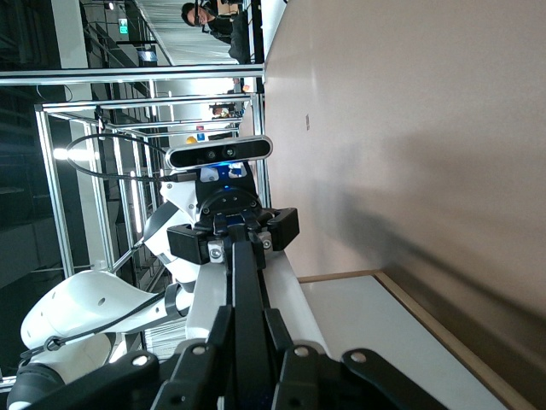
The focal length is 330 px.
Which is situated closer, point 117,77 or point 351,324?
point 351,324

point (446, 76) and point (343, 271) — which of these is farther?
point (343, 271)

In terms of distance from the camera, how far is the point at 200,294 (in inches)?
8.83

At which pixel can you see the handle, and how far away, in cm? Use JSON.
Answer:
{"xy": [242, 272], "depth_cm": 18.4}

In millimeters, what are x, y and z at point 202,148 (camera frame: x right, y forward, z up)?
(-66, 300, 53)

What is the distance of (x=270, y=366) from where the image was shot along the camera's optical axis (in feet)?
0.395

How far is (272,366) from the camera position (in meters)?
0.120

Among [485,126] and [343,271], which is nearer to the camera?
[485,126]

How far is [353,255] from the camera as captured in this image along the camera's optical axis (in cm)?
46.1

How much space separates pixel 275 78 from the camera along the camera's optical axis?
1.024 meters

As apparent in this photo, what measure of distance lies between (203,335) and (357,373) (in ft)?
0.360

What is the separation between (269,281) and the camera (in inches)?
8.96

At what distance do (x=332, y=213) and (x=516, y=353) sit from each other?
362 millimetres

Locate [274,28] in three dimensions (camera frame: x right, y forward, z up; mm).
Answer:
(-3, 956, 518)

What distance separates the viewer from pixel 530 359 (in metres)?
0.189

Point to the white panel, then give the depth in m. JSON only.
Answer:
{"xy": [384, 333], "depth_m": 0.282}

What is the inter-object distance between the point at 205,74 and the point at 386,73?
3.426 feet

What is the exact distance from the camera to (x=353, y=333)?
288 mm

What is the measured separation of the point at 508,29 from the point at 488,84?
0.030m
